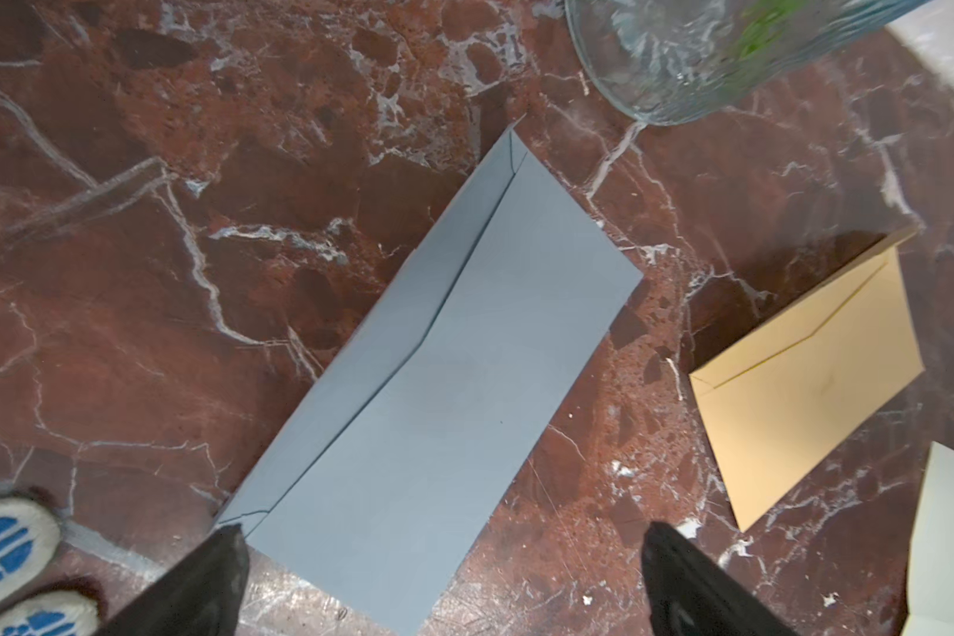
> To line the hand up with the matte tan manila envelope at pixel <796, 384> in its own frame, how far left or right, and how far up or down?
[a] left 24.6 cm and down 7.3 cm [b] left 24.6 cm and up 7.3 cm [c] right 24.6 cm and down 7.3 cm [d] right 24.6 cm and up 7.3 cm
c
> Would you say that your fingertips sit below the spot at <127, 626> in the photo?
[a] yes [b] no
b
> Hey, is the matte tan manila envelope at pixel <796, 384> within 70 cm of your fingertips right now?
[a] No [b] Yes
b
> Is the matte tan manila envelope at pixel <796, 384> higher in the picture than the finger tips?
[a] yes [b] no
a
